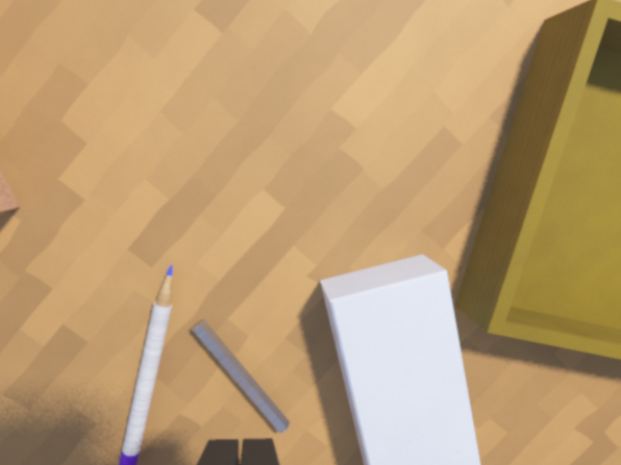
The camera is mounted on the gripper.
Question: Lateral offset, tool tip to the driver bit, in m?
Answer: Left: 0.008 meters

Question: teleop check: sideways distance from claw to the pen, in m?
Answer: Left: 0.055 meters

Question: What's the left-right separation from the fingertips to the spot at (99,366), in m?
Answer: Left: 0.082 meters

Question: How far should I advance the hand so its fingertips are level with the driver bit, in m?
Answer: 0.096 meters

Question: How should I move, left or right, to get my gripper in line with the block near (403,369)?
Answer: Right

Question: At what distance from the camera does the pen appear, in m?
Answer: 0.220 meters

